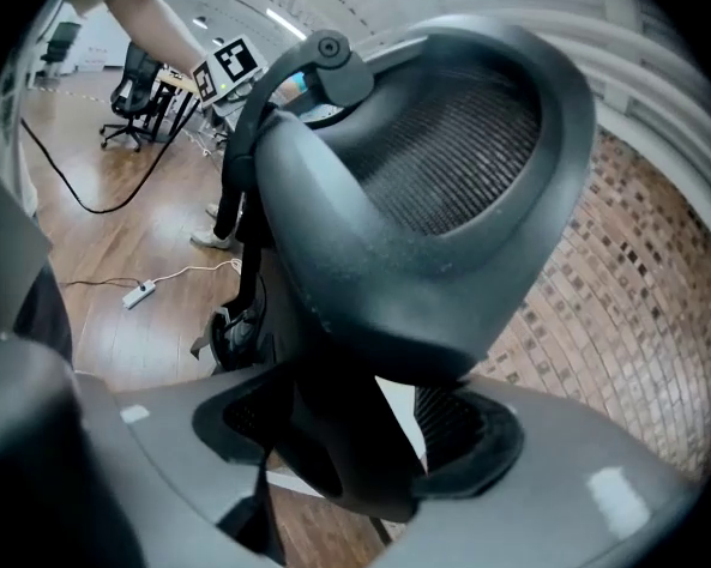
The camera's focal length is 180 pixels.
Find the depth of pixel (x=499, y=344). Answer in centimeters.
62.6 centimeters.
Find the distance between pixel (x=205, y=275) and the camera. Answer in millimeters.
1065 millimeters.
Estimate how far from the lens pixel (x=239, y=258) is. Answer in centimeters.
138.5 centimeters.
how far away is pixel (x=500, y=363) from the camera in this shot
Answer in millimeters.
605 millimeters.
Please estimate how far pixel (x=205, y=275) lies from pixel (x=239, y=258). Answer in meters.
0.363 meters.
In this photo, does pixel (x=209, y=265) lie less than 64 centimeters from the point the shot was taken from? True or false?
False.
